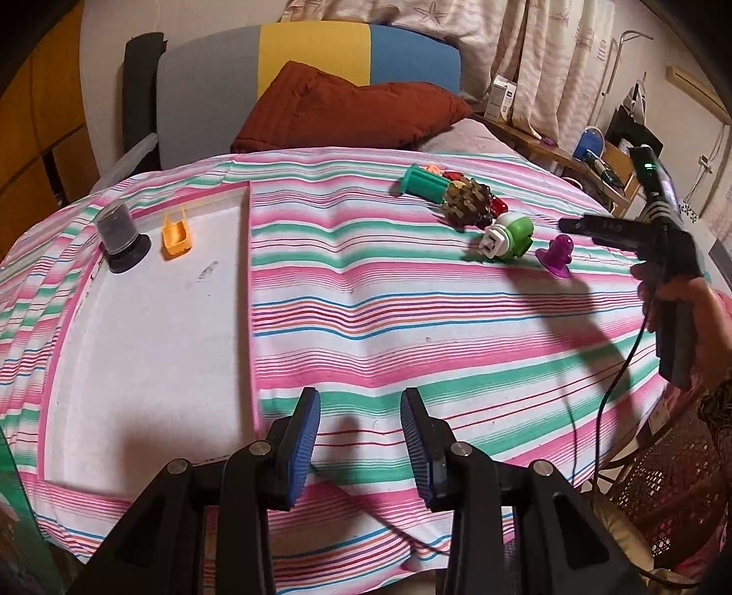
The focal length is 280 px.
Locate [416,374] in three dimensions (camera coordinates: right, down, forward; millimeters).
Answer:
(38, 36, 182)

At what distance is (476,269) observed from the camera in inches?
10.28

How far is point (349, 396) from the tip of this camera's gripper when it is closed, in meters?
0.040

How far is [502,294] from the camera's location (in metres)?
0.242

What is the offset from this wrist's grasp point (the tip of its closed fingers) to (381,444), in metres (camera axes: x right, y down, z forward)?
(0.013, 0.039, 0.024)

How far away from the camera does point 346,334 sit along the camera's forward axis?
204 millimetres

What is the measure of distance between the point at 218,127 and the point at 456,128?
2.484ft

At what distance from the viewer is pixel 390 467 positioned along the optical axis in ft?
0.477

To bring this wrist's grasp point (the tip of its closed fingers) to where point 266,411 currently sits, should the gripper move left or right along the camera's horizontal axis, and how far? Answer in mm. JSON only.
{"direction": "left", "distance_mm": 56}

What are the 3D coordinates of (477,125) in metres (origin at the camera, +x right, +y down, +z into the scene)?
(0.358, -0.592, 0.649)

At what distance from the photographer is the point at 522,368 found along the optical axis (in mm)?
192

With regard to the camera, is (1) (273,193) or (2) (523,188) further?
(2) (523,188)

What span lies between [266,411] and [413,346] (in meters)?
0.107

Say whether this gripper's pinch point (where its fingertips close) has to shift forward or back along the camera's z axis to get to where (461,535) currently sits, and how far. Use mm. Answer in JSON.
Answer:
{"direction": "back", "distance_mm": 84}

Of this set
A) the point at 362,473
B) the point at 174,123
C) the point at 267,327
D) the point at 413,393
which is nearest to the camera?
the point at 413,393

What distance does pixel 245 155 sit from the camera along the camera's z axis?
368mm

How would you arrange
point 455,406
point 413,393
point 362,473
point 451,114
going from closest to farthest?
point 413,393
point 362,473
point 455,406
point 451,114

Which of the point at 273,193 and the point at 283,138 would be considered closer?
the point at 273,193

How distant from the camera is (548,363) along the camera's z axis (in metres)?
0.199

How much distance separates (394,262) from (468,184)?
15.0cm

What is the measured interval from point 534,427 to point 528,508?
5.40 inches

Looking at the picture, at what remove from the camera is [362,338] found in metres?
0.204

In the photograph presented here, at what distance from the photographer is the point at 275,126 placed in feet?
1.484

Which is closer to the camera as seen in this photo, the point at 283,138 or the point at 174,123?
the point at 283,138

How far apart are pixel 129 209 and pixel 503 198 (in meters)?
0.597

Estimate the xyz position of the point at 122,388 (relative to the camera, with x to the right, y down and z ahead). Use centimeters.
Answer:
(-17.3, 5.0, 14.6)
